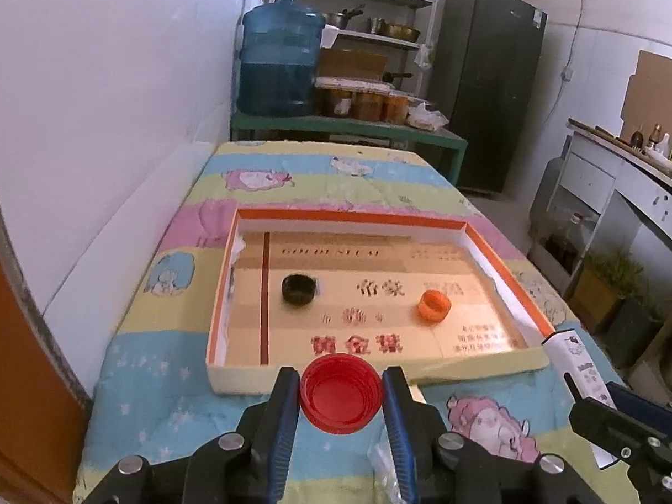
> If the black cap near (298, 288) and the orange cap near (433, 307) swapped places, which way would the black cap near (298, 288) have to move across the image, right or left?
right
> For someone standing behind the camera and facing the same way, is the black cap near (298, 288) to their right or left of the orange cap near (433, 307)?
left
